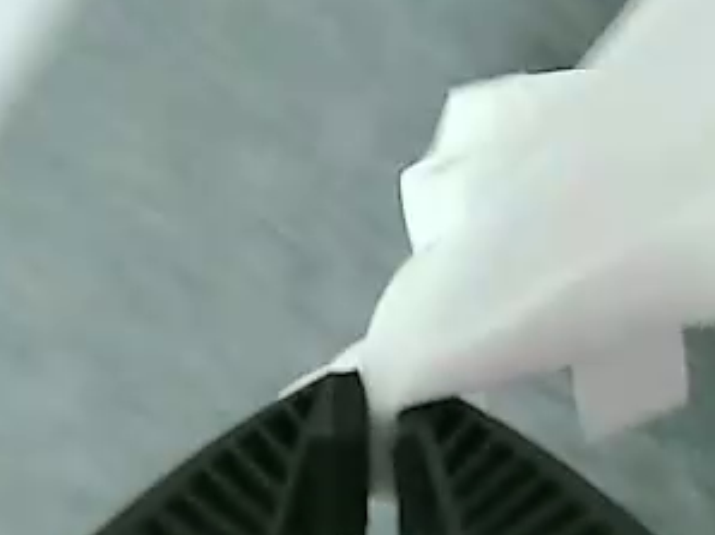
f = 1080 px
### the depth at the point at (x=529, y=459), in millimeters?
114 mm or so.

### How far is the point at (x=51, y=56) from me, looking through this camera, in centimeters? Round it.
Depth: 49 cm.

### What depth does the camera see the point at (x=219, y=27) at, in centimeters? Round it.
Maybe 45 cm.

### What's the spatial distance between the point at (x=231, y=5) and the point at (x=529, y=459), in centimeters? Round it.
Roughly 37 cm in a straight line.

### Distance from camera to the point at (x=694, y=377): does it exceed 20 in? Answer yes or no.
No.

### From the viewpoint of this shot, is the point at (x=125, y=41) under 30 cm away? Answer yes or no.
No.

